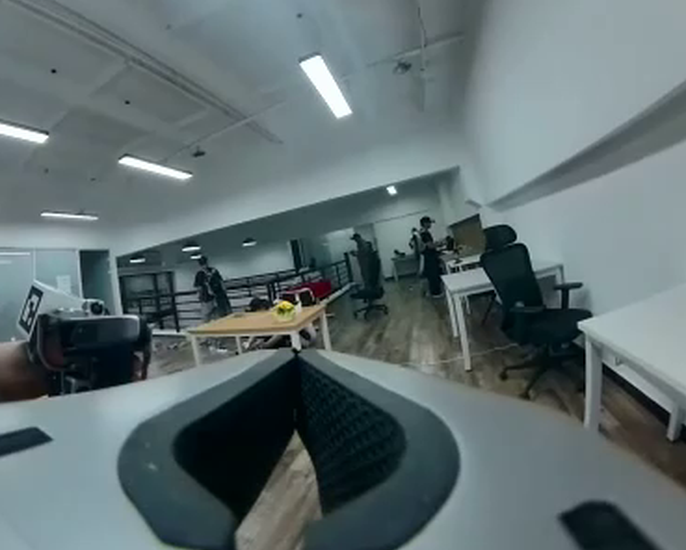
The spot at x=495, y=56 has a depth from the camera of 1.71 meters.
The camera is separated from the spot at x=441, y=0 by 1.65 meters.
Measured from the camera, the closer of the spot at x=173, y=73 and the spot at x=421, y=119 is the spot at x=173, y=73.
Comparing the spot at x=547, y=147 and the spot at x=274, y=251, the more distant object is the spot at x=274, y=251.
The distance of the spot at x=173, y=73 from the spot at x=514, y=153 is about 3.43 meters.
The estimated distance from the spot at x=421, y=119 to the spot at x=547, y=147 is 2.66 meters.
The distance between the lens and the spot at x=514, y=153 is 2.17 meters.
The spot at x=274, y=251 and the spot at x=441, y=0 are 4.68 meters apart.
